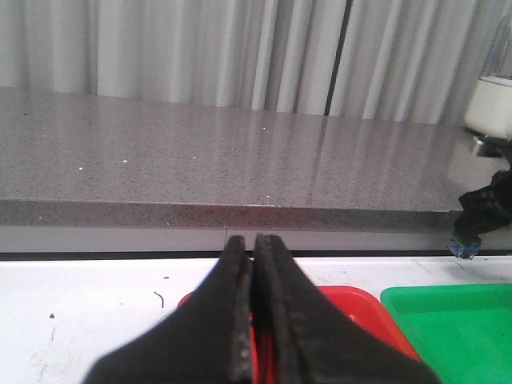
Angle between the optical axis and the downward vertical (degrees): 65
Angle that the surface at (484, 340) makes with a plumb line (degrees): 89
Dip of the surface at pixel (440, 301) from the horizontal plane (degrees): 79
